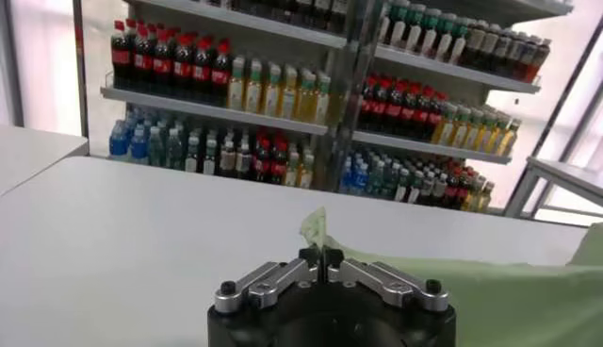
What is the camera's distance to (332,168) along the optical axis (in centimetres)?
129.8

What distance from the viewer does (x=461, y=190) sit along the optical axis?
1.511 meters

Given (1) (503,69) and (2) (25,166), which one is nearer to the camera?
(2) (25,166)

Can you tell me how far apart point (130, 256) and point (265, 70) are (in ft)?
3.419

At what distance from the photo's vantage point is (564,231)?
652 mm

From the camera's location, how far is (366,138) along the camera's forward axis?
4.389 ft

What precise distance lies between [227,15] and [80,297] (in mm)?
1056

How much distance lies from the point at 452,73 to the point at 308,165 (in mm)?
733

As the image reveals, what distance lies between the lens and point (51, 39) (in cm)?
151.4

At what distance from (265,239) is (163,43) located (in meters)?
0.991

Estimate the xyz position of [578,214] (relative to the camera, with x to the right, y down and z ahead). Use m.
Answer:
(2.088, 0.288, 2.335)

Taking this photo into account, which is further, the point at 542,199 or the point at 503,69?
the point at 542,199

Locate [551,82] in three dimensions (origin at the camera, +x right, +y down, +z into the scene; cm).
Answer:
(155.4, -59.0, 192.2)

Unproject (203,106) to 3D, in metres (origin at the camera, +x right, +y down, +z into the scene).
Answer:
(-0.380, -0.267, 1.168)

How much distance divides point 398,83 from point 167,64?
94.0 cm

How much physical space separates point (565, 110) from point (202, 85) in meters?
2.298

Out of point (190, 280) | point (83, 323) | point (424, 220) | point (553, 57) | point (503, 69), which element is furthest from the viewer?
point (553, 57)

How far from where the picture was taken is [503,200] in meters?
2.244

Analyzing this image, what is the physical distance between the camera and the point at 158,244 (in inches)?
13.50

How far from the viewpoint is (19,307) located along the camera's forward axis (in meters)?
0.244

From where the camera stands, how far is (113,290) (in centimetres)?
27.6

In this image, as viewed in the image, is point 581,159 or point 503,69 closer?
point 503,69

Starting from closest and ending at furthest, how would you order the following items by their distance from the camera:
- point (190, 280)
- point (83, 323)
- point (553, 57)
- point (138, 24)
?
point (83, 323)
point (190, 280)
point (138, 24)
point (553, 57)
